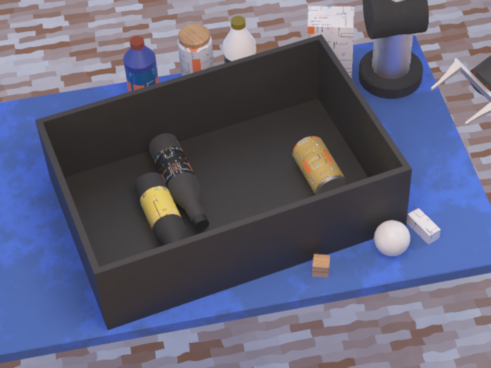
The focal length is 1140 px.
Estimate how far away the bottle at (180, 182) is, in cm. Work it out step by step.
True size ≈ 5.7 cm
Endpoints: (168, 189), (194, 176)
Size in pixels = √((194 - 168)² + (189 - 176)²) = 29 px
Distance = focal length × true size / size in pixels = 1140 × 5.7 / 29 = 224.1 cm
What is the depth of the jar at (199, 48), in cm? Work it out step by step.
True size ≈ 6.9 cm
Endpoints: (179, 50), (212, 47)
Size in pixels = √((212 - 179)² + (50 - 47)²) = 33 px
Distance = focal length × true size / size in pixels = 1140 × 6.9 / 33 = 238.4 cm
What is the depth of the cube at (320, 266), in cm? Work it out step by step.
True size ≈ 4.0 cm
Endpoints: (320, 276), (322, 254)
Size in pixels = √((322 - 320)² + (276 - 254)²) = 22 px
Distance = focal length × true size / size in pixels = 1140 × 4.0 / 22 = 207.3 cm
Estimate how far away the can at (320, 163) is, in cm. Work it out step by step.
True size ≈ 6.3 cm
Endpoints: (304, 173), (332, 157)
Size in pixels = √((332 - 304)² + (173 - 157)²) = 32 px
Distance = focal length × true size / size in pixels = 1140 × 6.3 / 32 = 224.4 cm
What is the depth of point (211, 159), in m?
2.324
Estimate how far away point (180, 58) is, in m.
2.408
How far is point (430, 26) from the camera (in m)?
3.683
